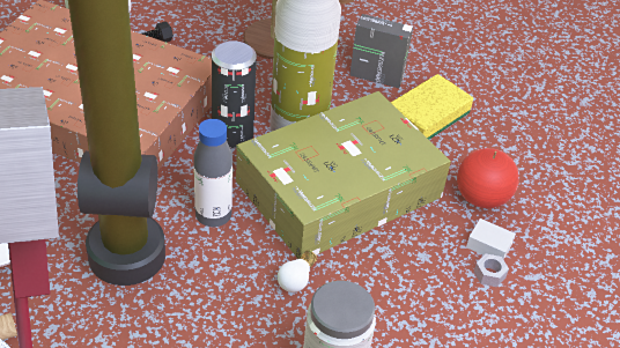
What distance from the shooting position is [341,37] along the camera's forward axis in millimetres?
1354

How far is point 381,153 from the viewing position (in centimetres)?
109.2

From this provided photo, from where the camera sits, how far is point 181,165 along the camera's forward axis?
3.751 ft

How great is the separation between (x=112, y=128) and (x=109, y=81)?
0.056 metres

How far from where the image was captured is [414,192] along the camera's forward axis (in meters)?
1.091

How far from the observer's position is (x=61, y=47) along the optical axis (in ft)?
3.956

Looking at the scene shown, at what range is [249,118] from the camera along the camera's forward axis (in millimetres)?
1144

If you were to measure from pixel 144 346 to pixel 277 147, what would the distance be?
28.3 cm

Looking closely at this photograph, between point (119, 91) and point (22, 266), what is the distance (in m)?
0.408

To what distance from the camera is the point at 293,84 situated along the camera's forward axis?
1.114m

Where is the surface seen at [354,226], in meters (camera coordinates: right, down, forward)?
(0.051, 0.060, 1.063)

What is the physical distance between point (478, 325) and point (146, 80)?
512 millimetres

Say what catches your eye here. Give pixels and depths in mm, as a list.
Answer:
- block (491,239): 1066 mm
- bottle (305,34): 1060 mm

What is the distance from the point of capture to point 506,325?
3.295 ft

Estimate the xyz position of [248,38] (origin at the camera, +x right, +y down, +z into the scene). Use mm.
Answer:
(-88, -193, 1323)
